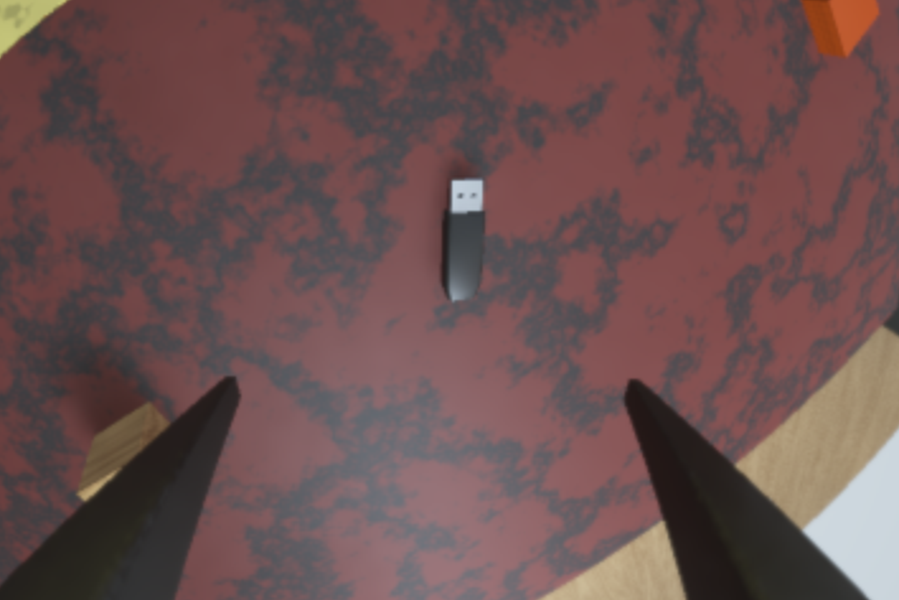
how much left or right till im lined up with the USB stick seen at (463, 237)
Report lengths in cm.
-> right: 1.1 centimetres
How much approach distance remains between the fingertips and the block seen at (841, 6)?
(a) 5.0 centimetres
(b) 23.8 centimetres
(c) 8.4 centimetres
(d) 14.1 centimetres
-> d
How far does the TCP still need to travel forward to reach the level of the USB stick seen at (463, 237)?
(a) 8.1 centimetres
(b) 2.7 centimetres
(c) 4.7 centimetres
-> a
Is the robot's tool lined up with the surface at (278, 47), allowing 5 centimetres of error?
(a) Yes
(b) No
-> b
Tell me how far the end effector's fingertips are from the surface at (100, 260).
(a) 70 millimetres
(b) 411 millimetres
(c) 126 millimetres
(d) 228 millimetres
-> c
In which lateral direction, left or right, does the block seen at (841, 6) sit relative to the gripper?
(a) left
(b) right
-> b
